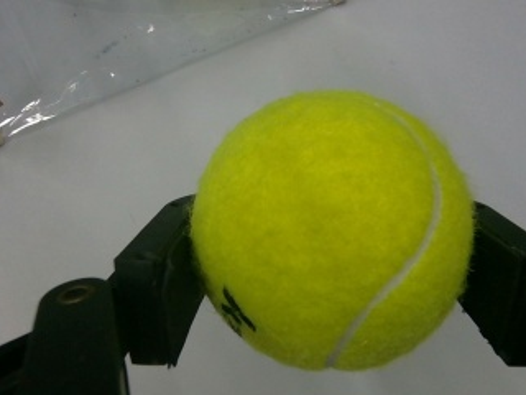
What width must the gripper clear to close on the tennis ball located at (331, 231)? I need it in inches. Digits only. 2.3
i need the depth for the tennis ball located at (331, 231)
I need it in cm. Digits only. 6.2
